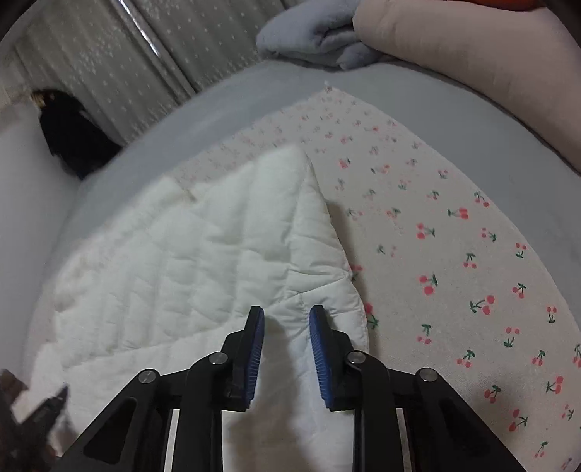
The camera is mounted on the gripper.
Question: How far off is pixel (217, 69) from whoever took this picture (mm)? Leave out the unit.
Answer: 1726

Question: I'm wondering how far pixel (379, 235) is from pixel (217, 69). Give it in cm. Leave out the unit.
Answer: 229

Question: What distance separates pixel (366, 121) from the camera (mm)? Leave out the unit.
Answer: 288

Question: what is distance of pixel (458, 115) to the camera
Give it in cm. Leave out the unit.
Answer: 24

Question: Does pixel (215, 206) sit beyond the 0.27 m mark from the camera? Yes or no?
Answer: No.

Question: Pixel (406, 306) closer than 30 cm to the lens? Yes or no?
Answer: Yes.

